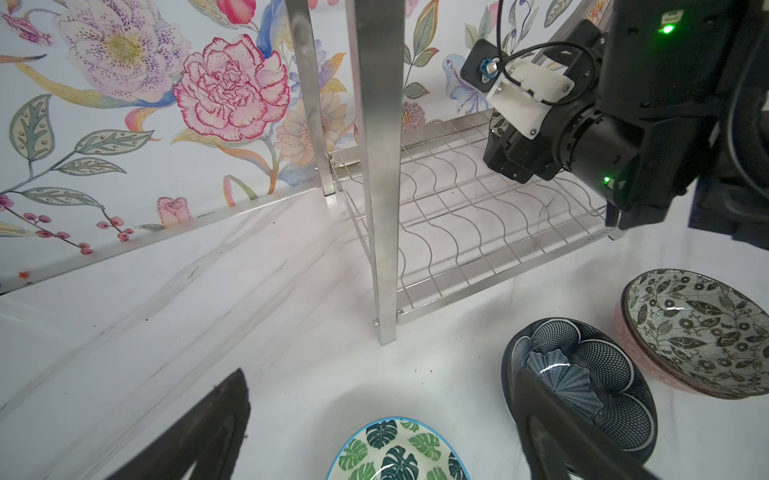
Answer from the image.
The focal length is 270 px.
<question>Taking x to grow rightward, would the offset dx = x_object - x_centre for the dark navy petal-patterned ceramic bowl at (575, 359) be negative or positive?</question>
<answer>positive</answer>
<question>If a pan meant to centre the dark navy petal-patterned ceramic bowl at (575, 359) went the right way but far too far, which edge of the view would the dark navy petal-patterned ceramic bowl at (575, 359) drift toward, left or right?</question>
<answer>left</answer>
